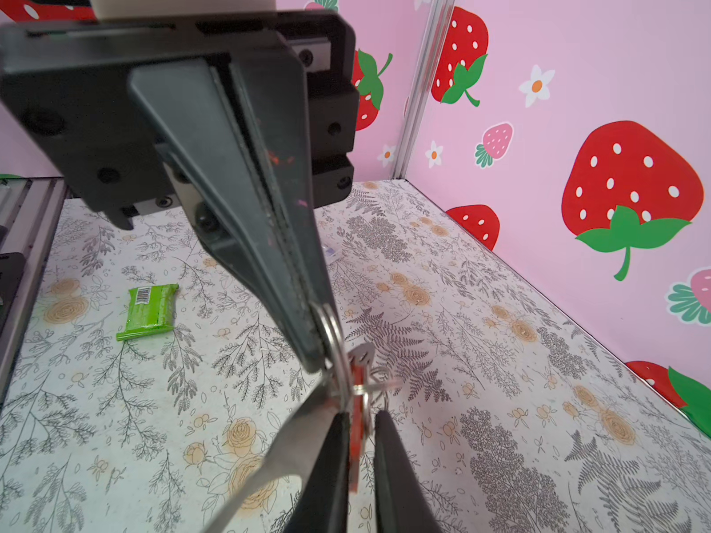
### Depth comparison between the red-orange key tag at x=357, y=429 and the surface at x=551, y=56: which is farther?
surface at x=551, y=56

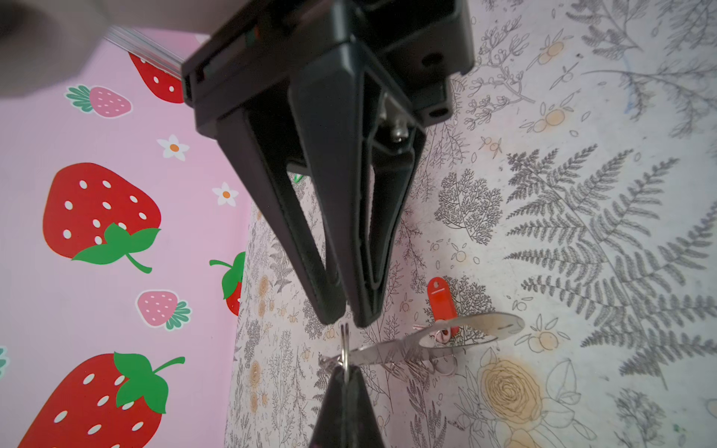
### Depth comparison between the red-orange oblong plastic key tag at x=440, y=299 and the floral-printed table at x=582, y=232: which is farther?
red-orange oblong plastic key tag

